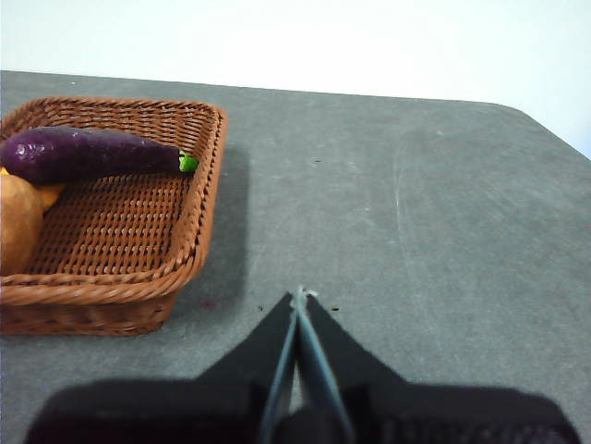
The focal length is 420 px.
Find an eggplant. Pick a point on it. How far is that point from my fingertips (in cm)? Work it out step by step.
Where the fingertips would meet: at (302, 301), depth ≈ 13.4 cm
Eggplant: at (43, 154), depth ≈ 28.2 cm
Ahead = object depth - fingertip depth = 28.2 - 13.4 = 14.8 cm
Right of the fingertips ≈ -17.4 cm
Down from the fingertips ≈ -7.0 cm
Straight-line distance = √(ahead² + right² + down²) = √(14.8² + (-17.4)² + (-7.0)²) = 23.9 cm
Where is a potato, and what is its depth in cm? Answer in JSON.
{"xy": [21, 205], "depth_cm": 25.4}
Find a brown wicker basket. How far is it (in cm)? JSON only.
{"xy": [124, 242], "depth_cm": 31.6}
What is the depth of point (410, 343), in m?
0.275
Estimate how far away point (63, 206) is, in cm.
34.4
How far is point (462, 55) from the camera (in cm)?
69.2
